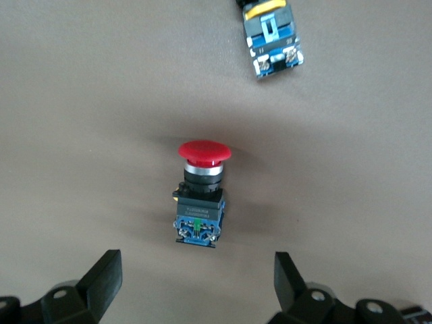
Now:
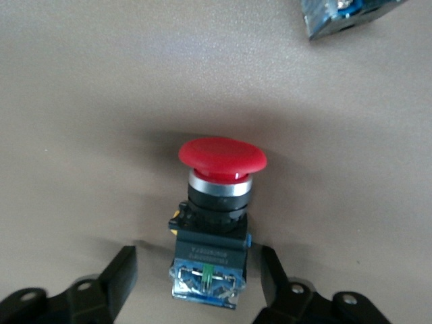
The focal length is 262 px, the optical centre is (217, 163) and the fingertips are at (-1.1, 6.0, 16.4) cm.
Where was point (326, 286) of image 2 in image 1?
[277, 235]
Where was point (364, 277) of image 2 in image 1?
[302, 230]
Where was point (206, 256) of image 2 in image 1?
[195, 213]
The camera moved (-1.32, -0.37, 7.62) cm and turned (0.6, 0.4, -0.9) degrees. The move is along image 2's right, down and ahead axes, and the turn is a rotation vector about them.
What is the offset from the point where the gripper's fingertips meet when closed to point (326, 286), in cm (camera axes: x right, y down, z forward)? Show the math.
Same point in image 1: (277, 235)
Lens distortion: small
With the camera's turn undone = (277, 235) rotated by (-0.6, -0.4, 0.9) degrees = (274, 239)
Shift in x = 274 - 326 = -52 px
Pixels from centre = 274 - 217 = 57 px
Depth = (focal length · move right - pixels from centre · move ahead) / shift = (262 · (-1.32) - 57 · 7.62) / (-52) = (-345.84 - 434.34) / (-52) = -780.18 / (-52) = 15.0 cm
Right of the camera ≈ 6.3 cm
Down from the camera ≈ 7.2 cm
Offset = (right, down, depth) - fingertips = (6.3, 7.2, 15.0) - (-1.1, 6.0, 16.4) = (7.4, 1.2, -1.4) cm
If I closed now, would that point be between the fingertips? no
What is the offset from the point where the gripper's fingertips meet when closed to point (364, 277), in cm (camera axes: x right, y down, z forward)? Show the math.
Same point in image 1: (302, 230)
Lens distortion: small
With the camera's turn undone = (302, 230) rotated by (-0.6, -0.4, 0.9) degrees = (299, 234)
Shift in x = 299 - 364 = -65 px
Pixels from centre = 299 - 217 = 82 px
Depth = (focal length · move right - pixels from centre · move ahead) / shift = (262 · (-1.32) - 82 · 7.62) / (-65) = (-345.84 - 624.84) / (-65) = -970.68 / (-65) = 14.9 cm
Right of the camera ≈ 8.5 cm
Down from the camera ≈ 6.6 cm
Offset = (right, down, depth) - fingertips = (8.5, 6.6, 14.9) - (-1.1, 6.0, 16.4) = (9.6, 0.6, -1.5) cm
If I closed now, would that point be between the fingertips? no
